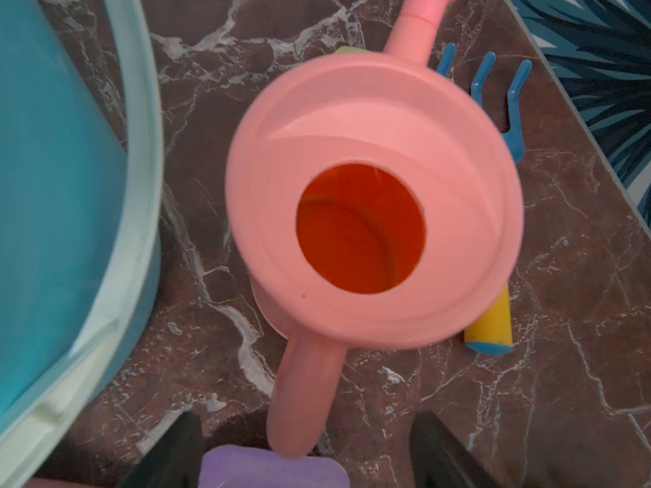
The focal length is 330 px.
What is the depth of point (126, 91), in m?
0.094
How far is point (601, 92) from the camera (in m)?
0.315
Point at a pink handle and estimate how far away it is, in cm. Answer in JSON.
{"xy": [305, 410], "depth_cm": 10.1}
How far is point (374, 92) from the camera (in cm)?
11.2
